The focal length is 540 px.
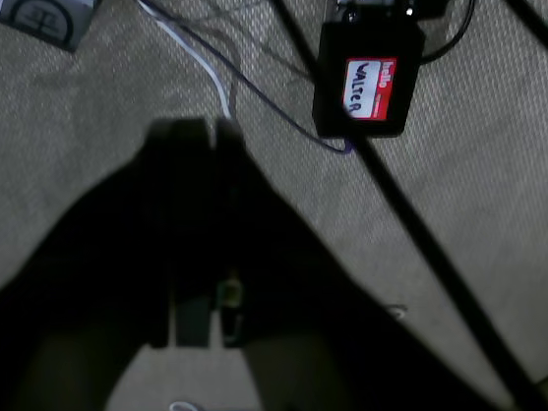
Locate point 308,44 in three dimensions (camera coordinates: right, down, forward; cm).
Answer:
(3.7, -18.4, 61.2)

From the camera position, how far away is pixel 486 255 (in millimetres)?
933

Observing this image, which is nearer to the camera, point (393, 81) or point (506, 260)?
point (393, 81)

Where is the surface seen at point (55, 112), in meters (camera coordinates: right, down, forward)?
(-0.270, -0.115, 0.623)

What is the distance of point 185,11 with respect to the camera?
0.572 m

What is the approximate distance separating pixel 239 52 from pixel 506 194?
46.7 centimetres

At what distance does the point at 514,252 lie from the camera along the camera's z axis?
3.050 feet

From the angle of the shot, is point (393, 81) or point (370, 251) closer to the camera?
point (393, 81)

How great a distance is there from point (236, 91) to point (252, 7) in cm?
10.9

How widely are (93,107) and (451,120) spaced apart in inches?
18.42

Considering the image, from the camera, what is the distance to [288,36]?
1.999 ft

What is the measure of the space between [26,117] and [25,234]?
206 millimetres

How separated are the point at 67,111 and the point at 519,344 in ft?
3.040

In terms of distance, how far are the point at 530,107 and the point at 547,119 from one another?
33 millimetres

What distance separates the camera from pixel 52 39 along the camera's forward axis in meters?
0.529

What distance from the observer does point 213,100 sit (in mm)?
641

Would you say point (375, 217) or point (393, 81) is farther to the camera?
point (375, 217)

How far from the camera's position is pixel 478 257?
936mm

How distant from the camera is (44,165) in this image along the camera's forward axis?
0.673 meters

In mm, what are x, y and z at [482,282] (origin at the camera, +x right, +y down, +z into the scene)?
(342, 126, 979)

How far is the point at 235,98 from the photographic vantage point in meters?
0.660
